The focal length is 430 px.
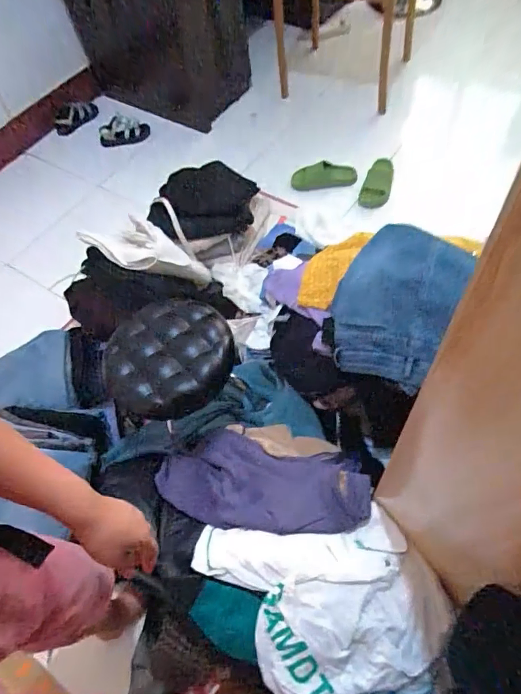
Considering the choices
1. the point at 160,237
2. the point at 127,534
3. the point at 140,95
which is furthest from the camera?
the point at 140,95

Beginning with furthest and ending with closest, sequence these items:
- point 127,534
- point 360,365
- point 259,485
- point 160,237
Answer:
point 160,237 > point 360,365 > point 259,485 > point 127,534

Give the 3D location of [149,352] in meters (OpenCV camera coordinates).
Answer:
(-0.258, 0.015, 1.030)

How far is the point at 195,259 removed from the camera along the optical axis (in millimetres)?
1436

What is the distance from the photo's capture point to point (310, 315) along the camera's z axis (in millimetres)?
1082

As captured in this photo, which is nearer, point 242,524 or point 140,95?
point 242,524

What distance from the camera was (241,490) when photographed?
903 millimetres

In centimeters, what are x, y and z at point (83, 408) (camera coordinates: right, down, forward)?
(-48.1, 17.1, 119.6)

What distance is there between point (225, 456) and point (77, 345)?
568 mm

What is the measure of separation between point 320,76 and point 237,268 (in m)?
1.092

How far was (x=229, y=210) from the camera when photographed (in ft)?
4.892

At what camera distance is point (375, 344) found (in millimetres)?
946

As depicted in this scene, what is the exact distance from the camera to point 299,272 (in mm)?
1210

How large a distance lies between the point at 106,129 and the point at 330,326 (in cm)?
152.6

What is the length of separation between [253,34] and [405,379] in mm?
1597

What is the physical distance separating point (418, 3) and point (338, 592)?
2458mm

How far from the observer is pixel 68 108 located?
6.514ft

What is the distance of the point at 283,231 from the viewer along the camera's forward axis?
159.6cm

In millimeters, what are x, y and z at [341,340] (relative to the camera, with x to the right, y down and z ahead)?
(194, -14, 1002)

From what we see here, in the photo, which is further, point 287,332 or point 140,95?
point 140,95

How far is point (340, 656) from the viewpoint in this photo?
69.5 cm

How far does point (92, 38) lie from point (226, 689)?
2.471 metres

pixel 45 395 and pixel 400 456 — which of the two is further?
pixel 45 395
